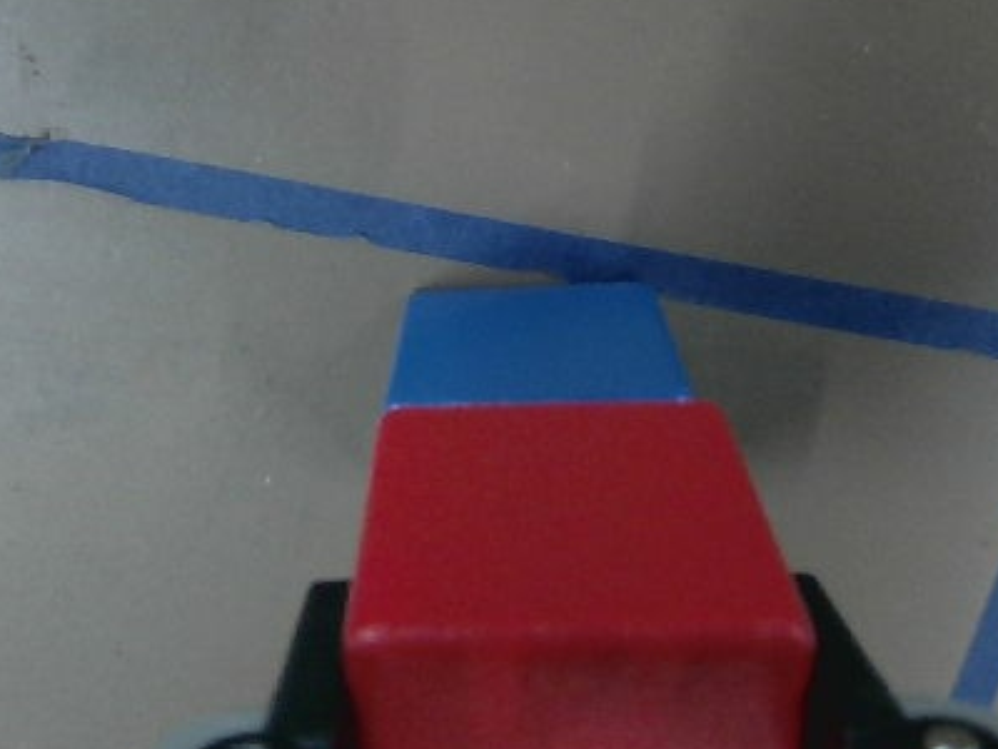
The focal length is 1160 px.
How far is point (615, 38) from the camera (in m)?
0.214
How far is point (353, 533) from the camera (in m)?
0.246
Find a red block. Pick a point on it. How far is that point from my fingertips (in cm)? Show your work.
Where the fingertips would meet: pixel (559, 640), depth ≈ 16.0 cm
Red block: pixel (582, 635), depth ≈ 12.4 cm
Forward = object depth - fingertip depth = 12.4 - 16.0 = -3.6 cm
Right of the fingertips ≈ 0.0 cm
Down from the fingertips ≈ -1.4 cm
Straight-line distance = sqrt(forward^2 + right^2 + down^2) = sqrt((-3.6)^2 + 0.0^2 + (-1.4)^2) = 3.9 cm
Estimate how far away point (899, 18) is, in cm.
21.2
